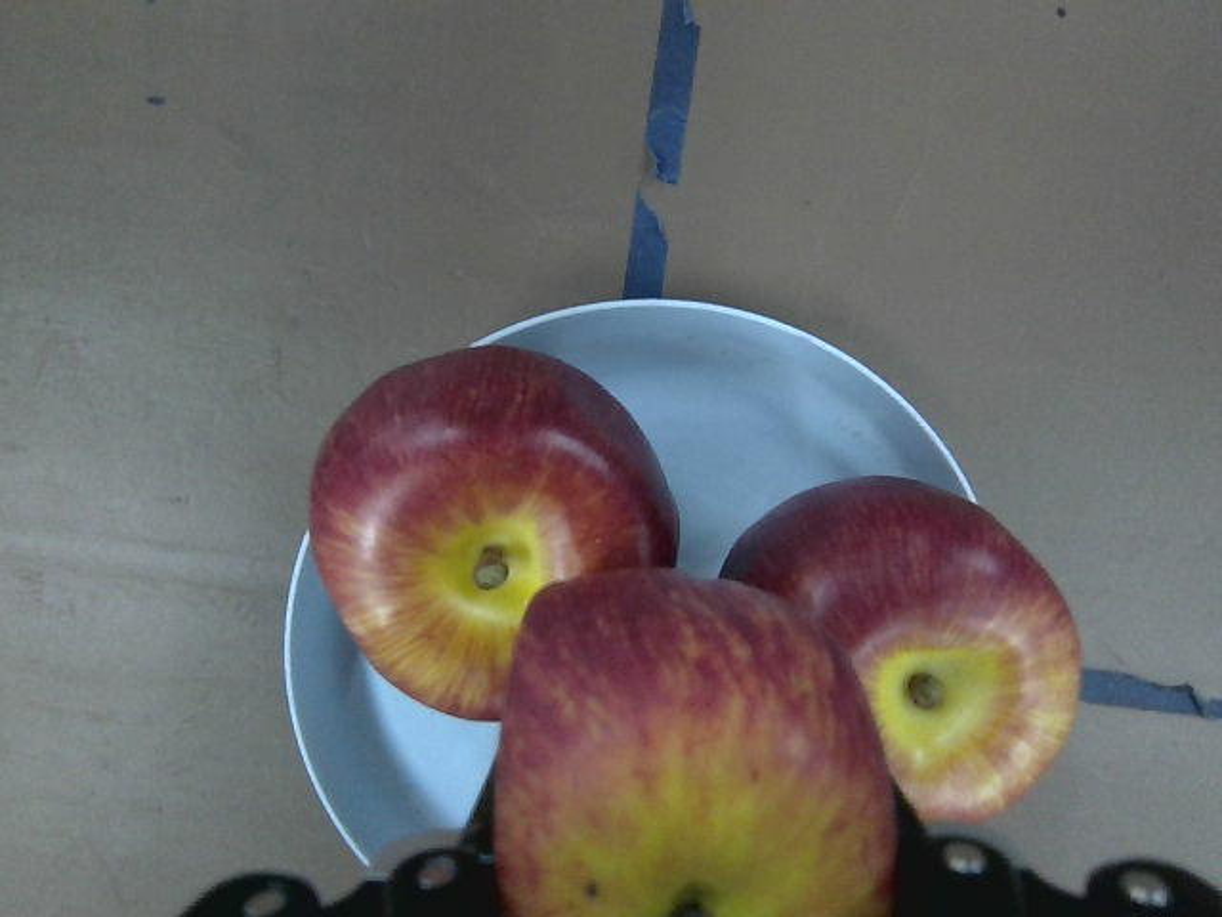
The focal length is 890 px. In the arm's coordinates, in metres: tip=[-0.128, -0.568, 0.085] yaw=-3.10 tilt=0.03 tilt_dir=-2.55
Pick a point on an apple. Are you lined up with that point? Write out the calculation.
Apple: at (485, 476)
Spot straight below the gripper: (650, 638)
Error right in the picture ≈ -0.034 m
Error up in the picture ≈ 0.054 m
Picture right, in the arm's axes = (cos(yaw), sin(yaw)) = (cos(-3.10), sin(-3.10)) = (-0.999, -0.042)
Picture up, in the arm's axes = (-sin(yaw), cos(yaw)) = (0.042, -0.999)
Move = error right × picture right + error up × picture up = -0.034 × (-0.999, -0.042) + 0.054 × (0.042, -0.999) = (0.036, -0.053) m
New position = tip + move = (-0.128, -0.568) + (0.036, -0.053) = (-0.092, -0.621) m
Length of the move = √(0.036² + (-0.053)²) = 0.064 m
Lined up (within 0.02 m)? 0.064 ≥ 0.02, so no
